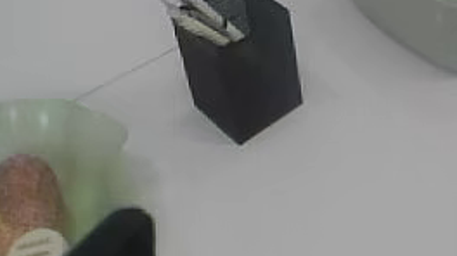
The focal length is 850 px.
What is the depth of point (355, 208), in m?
0.669
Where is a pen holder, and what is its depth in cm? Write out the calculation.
Location: (243, 80)
Edge pixels: (185, 73), (293, 45)
Span in pixels = √((293 - 185)² + (73 - 45)²) = 112 px
Physical span ≈ 9.8 cm
Distance from the camera = focal length · physical span / span in pixels = 850 · 9.8 / 112 = 74.4 cm
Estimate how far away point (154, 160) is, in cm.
72.7
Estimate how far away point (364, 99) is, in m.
0.756
